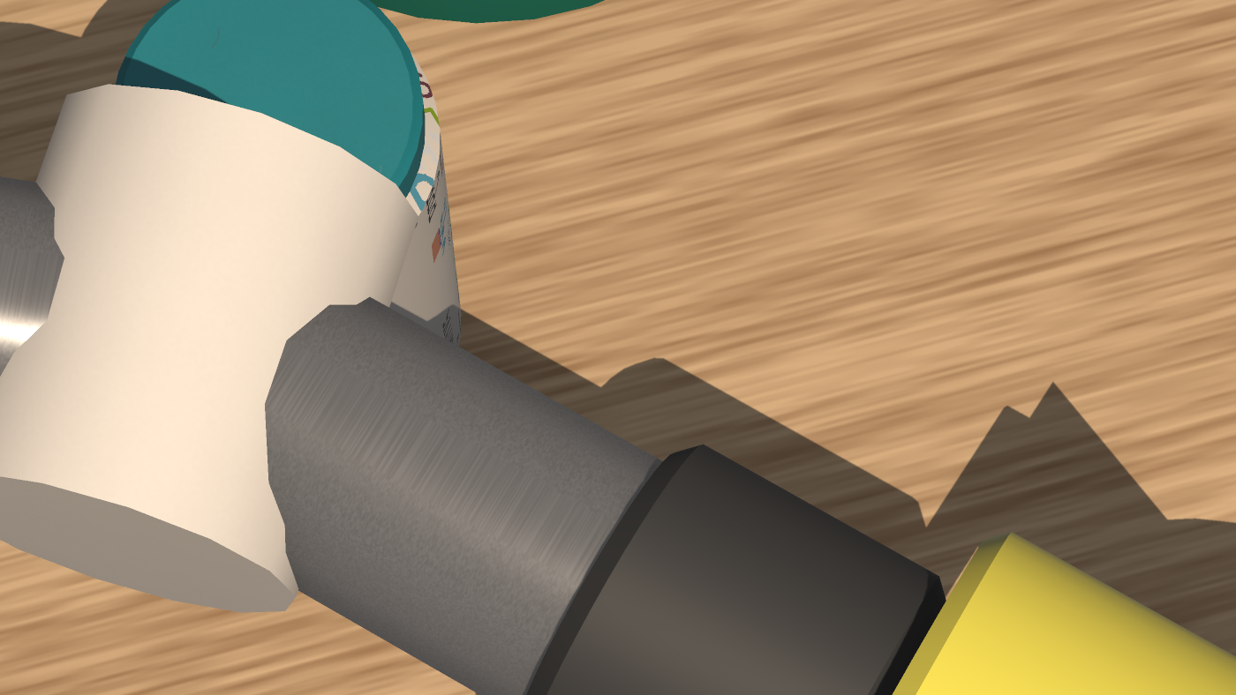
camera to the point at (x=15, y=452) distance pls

52.6 cm.

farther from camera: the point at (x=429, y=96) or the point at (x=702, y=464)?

The point at (x=429, y=96).

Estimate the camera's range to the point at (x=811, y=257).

93.5 cm.

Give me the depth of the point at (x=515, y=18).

95.1 cm.

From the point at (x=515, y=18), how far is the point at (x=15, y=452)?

44.0 cm.

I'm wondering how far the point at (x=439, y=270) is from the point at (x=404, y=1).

11.9 cm.

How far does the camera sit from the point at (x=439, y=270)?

84.8 cm.

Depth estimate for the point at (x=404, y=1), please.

94.4 cm.

